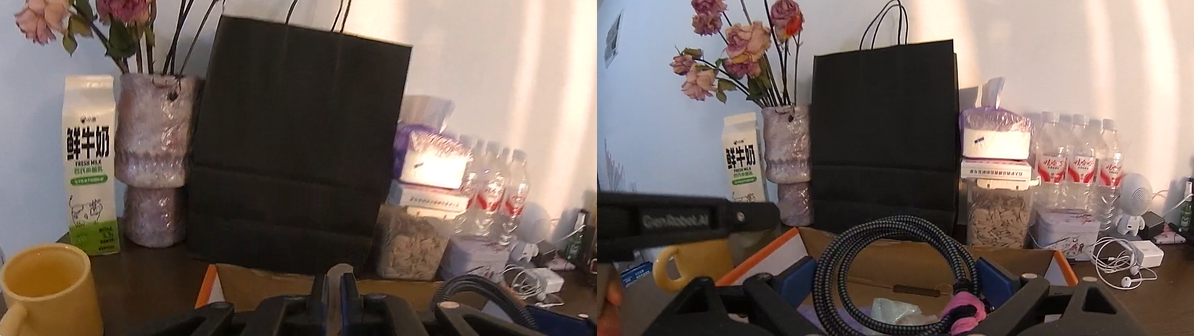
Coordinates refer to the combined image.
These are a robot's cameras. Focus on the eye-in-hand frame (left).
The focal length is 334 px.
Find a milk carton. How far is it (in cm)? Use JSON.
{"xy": [90, 165], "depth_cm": 33.3}
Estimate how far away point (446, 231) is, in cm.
48.1
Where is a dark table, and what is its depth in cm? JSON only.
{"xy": [150, 268], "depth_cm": 38.4}
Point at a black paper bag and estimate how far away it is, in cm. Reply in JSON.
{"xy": [302, 143], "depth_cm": 42.0}
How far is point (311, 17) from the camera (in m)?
0.472
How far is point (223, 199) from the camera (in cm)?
42.8
